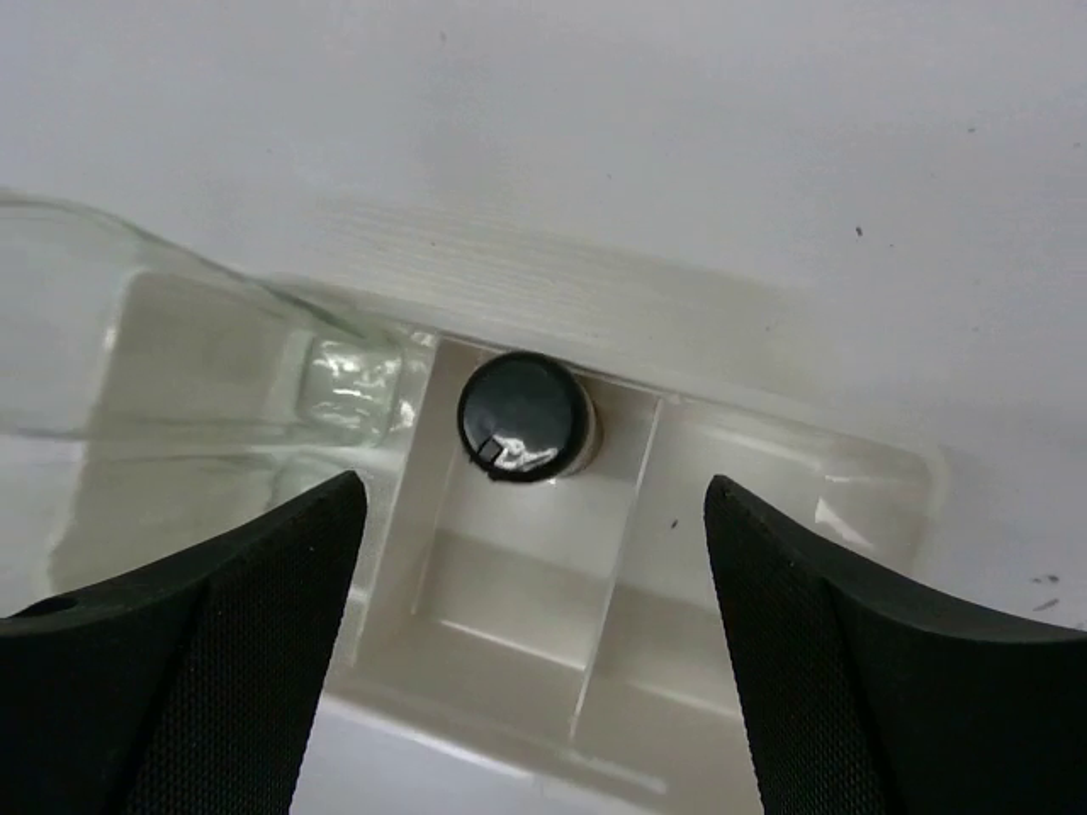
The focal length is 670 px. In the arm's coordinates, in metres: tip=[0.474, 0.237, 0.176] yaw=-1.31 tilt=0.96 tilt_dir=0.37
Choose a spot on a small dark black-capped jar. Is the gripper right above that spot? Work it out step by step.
Small dark black-capped jar: at (527, 416)
Going straight down, the gripper lands at: (570, 479)
Offset right in the image ~ -0.011 m
Offset up in the image ~ 0.020 m
Image right, in the arm's axes = (cos(yaw), sin(yaw)) = (cos(-1.31), sin(-1.31)) = (0.258, -0.966)
Image up, in the arm's axes = (-sin(yaw), cos(yaw)) = (0.966, 0.258)
Move = offset right * image right + offset up * image up = -0.011 * (0.258, -0.966) + 0.020 * (0.966, 0.258) = (0.016, 0.016) m
Goal = tip + move = (0.474, 0.237) + (0.016, 0.016) = (0.490, 0.253) m
Length of the move = sqrt(0.016**2 + 0.016**2) = 0.023 m
Lined up (within 0.02 m)? 0.023 >= 0.02, so no
